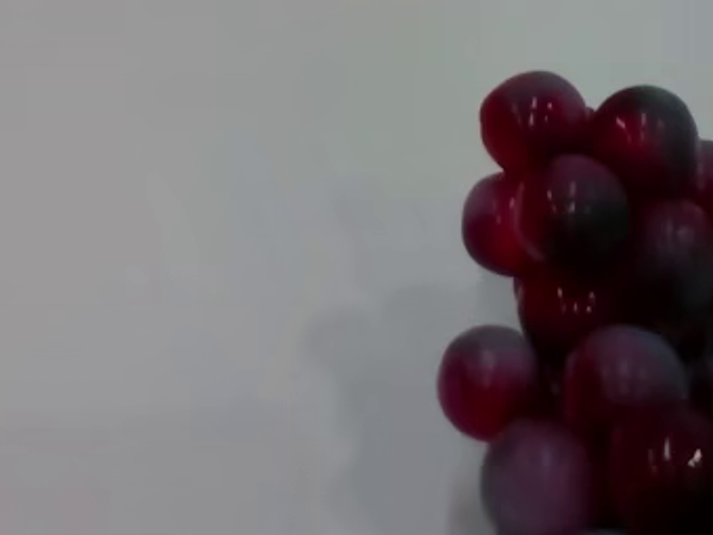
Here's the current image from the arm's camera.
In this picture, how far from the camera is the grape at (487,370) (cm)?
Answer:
Approximately 22.1cm.
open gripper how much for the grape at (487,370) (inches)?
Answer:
Maybe 0.7in.
